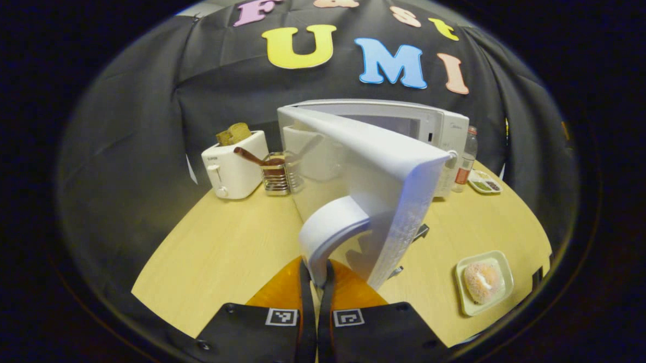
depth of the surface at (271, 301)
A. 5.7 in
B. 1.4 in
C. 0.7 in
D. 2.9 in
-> D.
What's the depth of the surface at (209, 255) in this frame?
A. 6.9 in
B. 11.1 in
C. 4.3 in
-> B.
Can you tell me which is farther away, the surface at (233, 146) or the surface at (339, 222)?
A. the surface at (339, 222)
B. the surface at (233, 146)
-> B.
